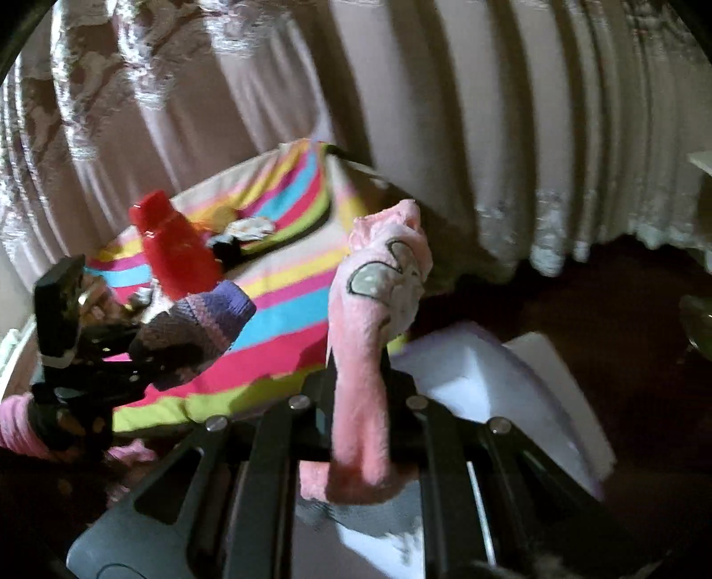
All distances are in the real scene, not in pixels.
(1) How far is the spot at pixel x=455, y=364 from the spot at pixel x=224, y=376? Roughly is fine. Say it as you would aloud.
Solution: Eleven inches
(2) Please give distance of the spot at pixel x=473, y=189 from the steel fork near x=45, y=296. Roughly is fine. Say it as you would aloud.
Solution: Not found
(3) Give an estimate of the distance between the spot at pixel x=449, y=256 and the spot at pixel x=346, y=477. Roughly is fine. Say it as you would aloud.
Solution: Thirty-six inches
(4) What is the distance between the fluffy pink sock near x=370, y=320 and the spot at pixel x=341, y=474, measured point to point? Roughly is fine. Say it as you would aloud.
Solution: Two inches
